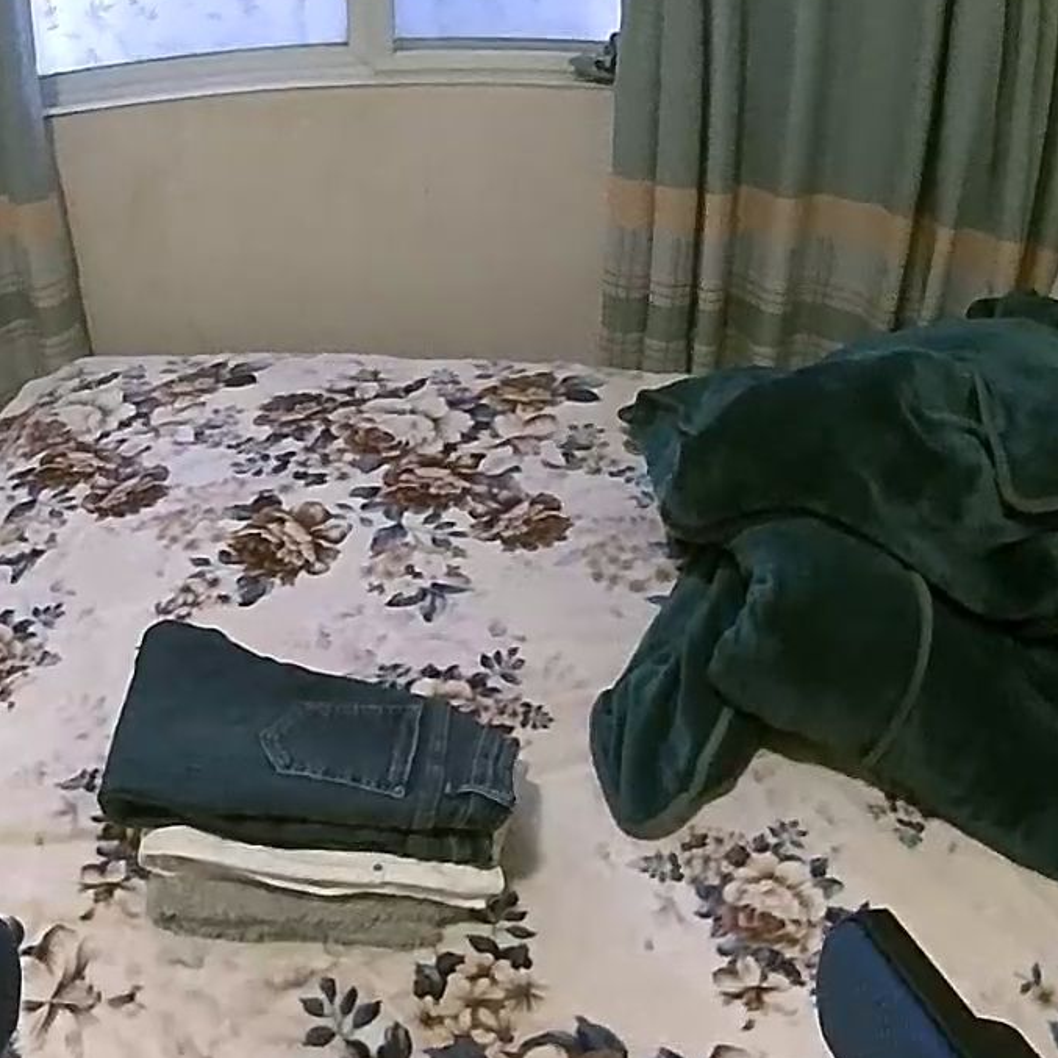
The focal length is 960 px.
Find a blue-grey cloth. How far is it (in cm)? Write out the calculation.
Location: (244, 746)
Edges: (120, 715), (508, 812)
Size in pixels = sqrt((508 - 120)^2 + (812 - 715)^2) = 400 px
Actual size ≈ 33.6 cm
Distance from the camera = focal length * actual size / size in pixels = 960 * 33.6 / 400 = 80.6 cm
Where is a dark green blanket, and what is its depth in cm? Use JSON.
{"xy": [982, 569], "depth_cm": 81.0}
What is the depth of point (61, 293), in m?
1.897
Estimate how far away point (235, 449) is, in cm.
145.7
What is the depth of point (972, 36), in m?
1.218
